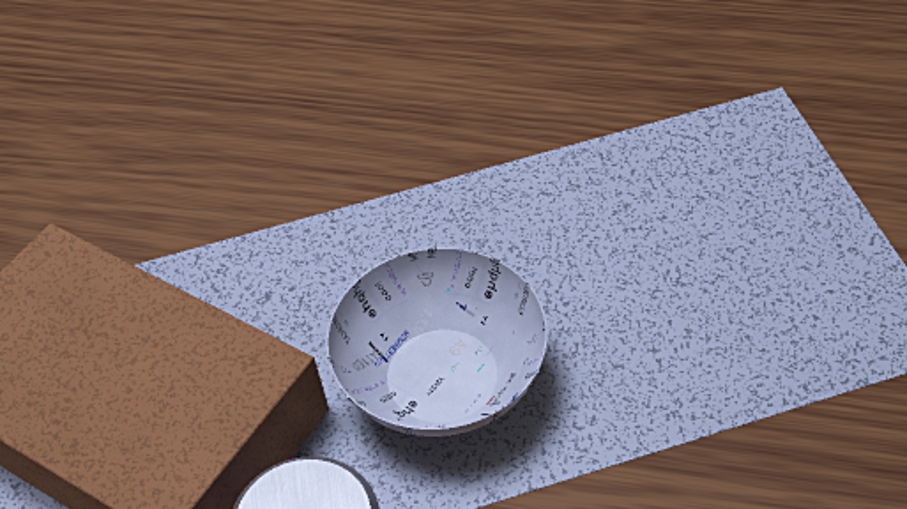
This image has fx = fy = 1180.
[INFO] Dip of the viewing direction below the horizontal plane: 51°
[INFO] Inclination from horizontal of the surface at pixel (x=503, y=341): 44°
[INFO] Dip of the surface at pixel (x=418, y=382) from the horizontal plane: 0°
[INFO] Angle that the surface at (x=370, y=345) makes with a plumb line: 43°
